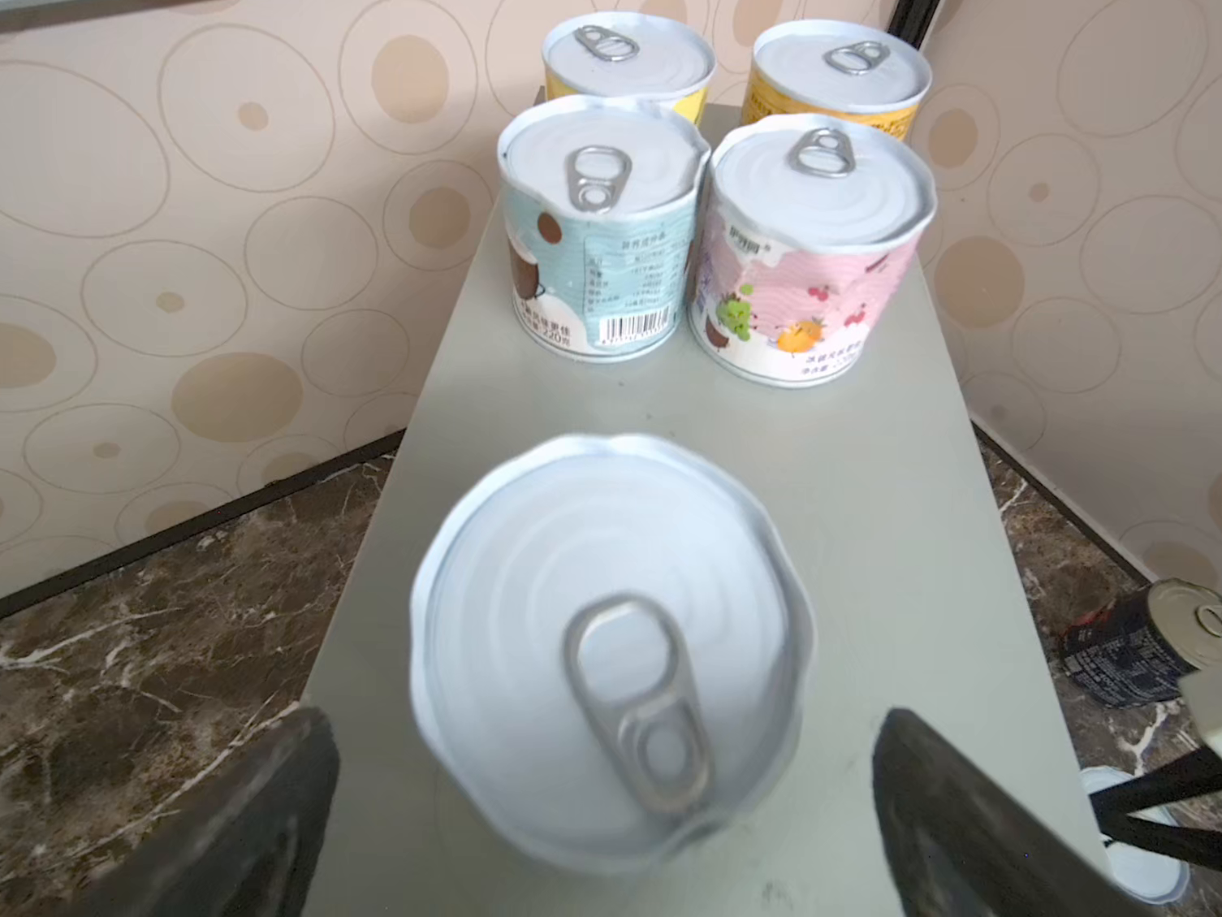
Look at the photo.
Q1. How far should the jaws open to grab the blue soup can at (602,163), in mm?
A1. About 66 millimeters.

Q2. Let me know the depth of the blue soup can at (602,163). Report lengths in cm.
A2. About 18.8 centimeters.

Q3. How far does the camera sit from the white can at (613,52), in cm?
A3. About 23.8 centimeters.

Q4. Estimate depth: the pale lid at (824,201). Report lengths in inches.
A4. About 7.2 inches.

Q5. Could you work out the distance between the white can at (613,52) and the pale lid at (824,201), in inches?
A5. About 4.8 inches.

